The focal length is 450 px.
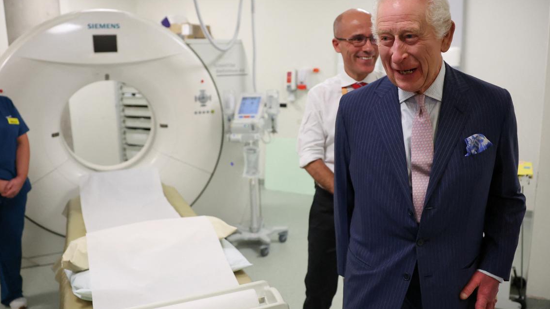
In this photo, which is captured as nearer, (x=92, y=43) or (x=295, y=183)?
(x=92, y=43)

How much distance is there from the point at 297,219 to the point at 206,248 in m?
2.13

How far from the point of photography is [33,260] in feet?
8.80

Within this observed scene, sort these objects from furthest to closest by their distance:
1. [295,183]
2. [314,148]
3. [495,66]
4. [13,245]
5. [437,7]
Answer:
[295,183] → [495,66] → [13,245] → [314,148] → [437,7]

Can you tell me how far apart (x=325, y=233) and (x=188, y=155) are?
1422 millimetres

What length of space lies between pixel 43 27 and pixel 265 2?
266cm

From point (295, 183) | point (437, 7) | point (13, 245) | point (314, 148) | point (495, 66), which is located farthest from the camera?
point (295, 183)

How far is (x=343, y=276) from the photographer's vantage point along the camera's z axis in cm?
119

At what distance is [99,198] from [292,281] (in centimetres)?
118

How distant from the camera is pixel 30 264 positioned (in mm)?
2709

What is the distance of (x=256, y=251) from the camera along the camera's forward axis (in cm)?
313

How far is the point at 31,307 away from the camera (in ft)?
8.11

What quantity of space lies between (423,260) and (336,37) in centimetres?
91

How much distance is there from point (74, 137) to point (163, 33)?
2.38 meters

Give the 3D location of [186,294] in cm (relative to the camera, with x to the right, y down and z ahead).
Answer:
(-30, 46, 151)

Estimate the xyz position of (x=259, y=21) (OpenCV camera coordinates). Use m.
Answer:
(-0.16, -1.41, 4.79)

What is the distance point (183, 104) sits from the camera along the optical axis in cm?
282

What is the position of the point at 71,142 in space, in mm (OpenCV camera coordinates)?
(-2054, -121, 4569)

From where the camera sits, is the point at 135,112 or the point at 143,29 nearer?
the point at 143,29

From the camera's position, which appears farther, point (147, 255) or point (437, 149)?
point (147, 255)

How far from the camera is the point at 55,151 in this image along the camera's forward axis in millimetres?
2621

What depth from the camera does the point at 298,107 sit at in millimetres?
4714

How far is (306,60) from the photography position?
4570mm
